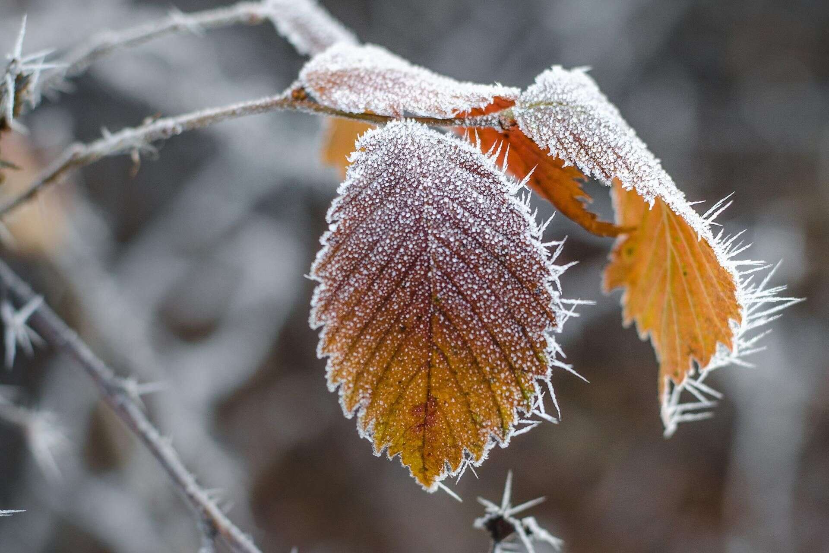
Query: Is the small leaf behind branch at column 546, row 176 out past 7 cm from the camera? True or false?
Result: true
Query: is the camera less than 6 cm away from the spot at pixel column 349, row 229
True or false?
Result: false
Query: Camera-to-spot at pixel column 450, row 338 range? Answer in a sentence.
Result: The z-distance from the camera to the spot at pixel column 450, row 338 is 9.3 cm.
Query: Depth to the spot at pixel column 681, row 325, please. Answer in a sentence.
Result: From where the picture was taken, the spot at pixel column 681, row 325 is about 11.3 cm away.
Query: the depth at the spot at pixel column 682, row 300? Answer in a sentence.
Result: By my estimate, the spot at pixel column 682, row 300 is 11.2 cm from the camera.
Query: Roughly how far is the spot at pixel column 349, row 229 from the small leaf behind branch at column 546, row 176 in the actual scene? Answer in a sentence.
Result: The spot at pixel column 349, row 229 and the small leaf behind branch at column 546, row 176 are 3.3 cm apart.
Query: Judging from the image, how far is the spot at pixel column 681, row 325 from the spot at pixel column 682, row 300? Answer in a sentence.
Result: The 3D distance between the spot at pixel column 681, row 325 and the spot at pixel column 682, row 300 comes to 0.4 cm.
